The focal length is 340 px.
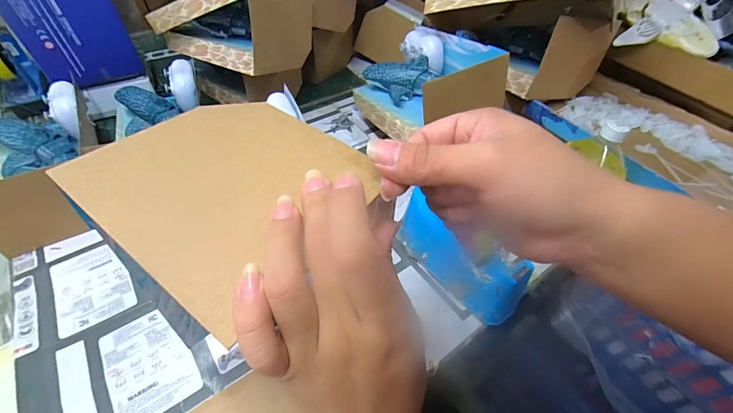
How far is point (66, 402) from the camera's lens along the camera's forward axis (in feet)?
1.241

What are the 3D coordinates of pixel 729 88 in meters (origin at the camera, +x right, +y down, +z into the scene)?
(0.559, -0.182, 0.516)

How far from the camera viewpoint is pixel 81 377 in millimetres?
397

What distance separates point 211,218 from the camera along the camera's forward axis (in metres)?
0.175

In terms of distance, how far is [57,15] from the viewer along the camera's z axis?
1.988ft

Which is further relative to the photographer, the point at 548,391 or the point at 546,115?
the point at 548,391

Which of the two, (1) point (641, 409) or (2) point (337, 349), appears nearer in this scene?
(2) point (337, 349)

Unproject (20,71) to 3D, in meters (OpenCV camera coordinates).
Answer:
(-0.747, -0.291, 0.723)

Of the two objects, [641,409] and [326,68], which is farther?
[326,68]

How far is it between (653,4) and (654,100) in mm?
160

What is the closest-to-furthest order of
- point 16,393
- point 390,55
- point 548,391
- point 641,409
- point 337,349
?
point 337,349
point 16,393
point 641,409
point 548,391
point 390,55

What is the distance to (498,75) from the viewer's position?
1.679 ft

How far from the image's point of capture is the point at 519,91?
0.594 metres

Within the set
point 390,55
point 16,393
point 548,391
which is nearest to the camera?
point 16,393

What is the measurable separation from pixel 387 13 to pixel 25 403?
3.126 feet

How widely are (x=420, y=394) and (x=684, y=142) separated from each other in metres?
0.655

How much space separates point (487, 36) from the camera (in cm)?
69.2

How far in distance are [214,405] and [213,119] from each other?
34.3 centimetres

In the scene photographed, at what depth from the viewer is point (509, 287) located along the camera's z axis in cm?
40.1

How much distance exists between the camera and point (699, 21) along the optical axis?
550 millimetres

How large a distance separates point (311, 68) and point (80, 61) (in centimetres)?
46.1

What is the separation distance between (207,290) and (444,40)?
25.16 inches

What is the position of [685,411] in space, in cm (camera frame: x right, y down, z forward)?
(47.0, 30.2, 49.4)
